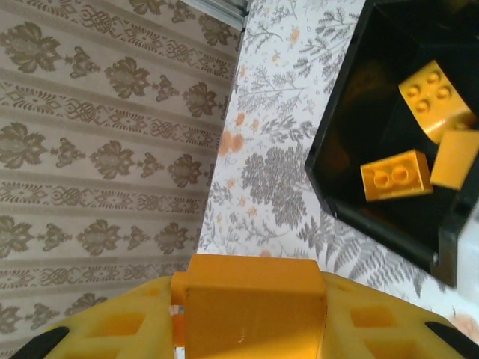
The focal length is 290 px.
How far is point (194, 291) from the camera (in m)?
0.075
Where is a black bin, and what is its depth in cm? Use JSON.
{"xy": [368, 125], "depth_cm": 25.6}
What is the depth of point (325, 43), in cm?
34.8
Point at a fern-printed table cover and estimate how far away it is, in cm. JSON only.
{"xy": [263, 209], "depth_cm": 40.4}
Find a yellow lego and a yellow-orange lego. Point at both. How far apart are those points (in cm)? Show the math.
Yellow lego: at (459, 145), depth ≈ 19.5 cm
Yellow-orange lego: at (400, 175), depth ≈ 23.8 cm
Offset across the image ≈ 2.6 cm
Depth offset = 23.8 − 19.5 = 4.3 cm
Distance = √(offset across the image² + depth offset²) = √(2.6² + 4.3²) = 5.0 cm
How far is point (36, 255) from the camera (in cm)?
46.8
